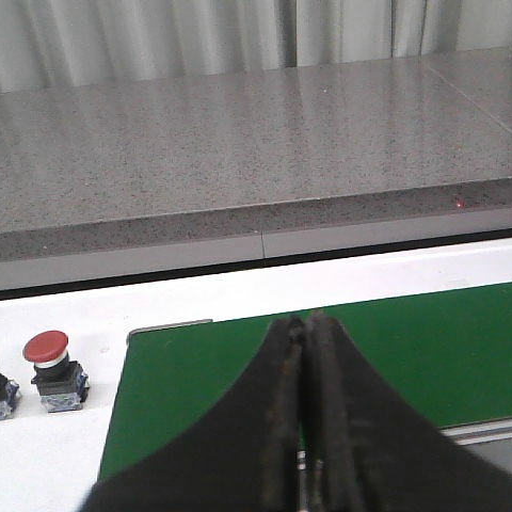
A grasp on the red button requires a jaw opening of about 37 millimeters.
